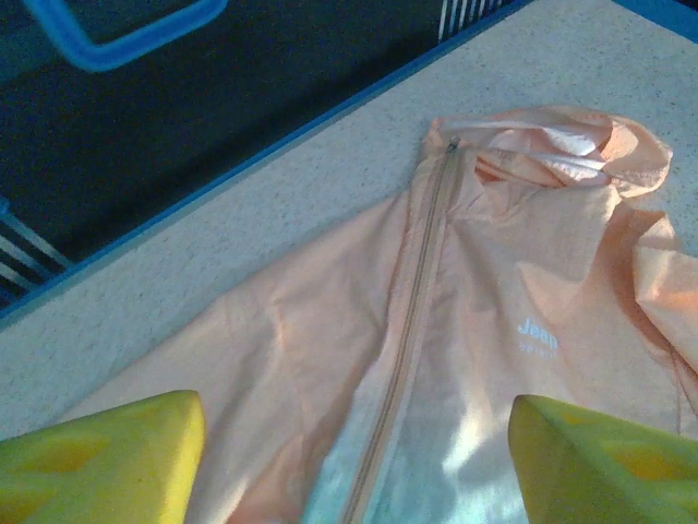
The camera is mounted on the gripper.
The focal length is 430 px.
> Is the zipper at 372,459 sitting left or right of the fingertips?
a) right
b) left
a
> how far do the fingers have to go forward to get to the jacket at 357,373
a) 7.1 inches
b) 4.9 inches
a
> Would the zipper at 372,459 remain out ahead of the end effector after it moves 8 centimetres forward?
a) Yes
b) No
a
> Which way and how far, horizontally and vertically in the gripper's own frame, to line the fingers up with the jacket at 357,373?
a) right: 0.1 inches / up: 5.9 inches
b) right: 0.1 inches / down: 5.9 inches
b
